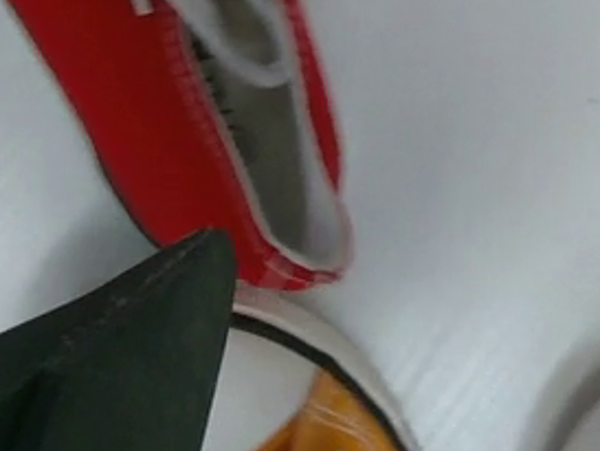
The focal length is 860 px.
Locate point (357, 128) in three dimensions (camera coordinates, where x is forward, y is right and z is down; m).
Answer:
(0.266, 0.018, -0.030)

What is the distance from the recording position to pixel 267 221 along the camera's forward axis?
0.682ft

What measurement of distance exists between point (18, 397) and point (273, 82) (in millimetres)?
138

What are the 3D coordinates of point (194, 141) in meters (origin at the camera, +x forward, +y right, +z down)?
(0.211, -0.025, -0.020)

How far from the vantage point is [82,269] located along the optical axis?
0.26 metres

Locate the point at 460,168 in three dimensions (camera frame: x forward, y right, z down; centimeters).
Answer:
(27.4, 5.2, -1.8)

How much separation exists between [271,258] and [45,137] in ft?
0.29

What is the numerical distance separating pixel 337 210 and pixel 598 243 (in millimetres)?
126

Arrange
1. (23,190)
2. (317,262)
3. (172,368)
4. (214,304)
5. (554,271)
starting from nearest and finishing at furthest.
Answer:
(172,368)
(214,304)
(317,262)
(23,190)
(554,271)

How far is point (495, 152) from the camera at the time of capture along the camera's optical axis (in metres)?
0.28

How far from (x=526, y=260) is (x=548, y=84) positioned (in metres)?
0.06

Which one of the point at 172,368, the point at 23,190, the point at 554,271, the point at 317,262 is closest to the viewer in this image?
the point at 172,368

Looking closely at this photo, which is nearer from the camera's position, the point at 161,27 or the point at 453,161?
the point at 161,27

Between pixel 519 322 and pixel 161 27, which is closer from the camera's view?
pixel 161 27

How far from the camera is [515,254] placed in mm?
281

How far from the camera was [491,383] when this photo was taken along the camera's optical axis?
286mm

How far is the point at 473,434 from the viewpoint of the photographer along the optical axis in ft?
0.94

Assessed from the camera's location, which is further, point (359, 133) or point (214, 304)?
point (359, 133)

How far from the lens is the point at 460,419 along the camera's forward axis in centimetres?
28.5

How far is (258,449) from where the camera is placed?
229 mm

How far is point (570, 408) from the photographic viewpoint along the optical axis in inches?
11.49

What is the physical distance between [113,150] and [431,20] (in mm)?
108

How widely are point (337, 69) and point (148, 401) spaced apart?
0.17 meters
